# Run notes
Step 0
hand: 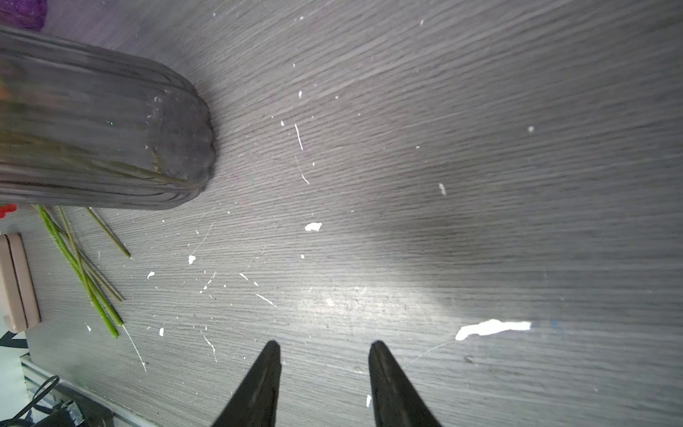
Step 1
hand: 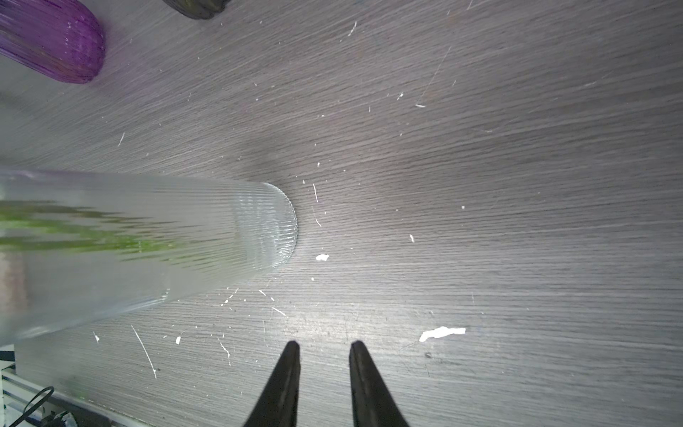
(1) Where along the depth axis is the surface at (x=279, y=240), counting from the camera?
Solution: 0.209 m
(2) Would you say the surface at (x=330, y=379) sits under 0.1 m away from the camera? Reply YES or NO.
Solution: NO
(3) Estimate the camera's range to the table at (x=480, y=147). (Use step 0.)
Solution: 0.116 m
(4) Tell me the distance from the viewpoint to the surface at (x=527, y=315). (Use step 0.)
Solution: 0.115 m
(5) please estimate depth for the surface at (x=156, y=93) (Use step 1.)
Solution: 0.313 m
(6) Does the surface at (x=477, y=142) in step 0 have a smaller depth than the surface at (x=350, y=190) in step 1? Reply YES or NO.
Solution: YES
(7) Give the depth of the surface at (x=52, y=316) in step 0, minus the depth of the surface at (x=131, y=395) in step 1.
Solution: 0.093 m
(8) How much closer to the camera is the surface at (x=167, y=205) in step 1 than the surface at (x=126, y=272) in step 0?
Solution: 0.155 m
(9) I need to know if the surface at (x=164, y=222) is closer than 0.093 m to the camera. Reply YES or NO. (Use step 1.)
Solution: NO
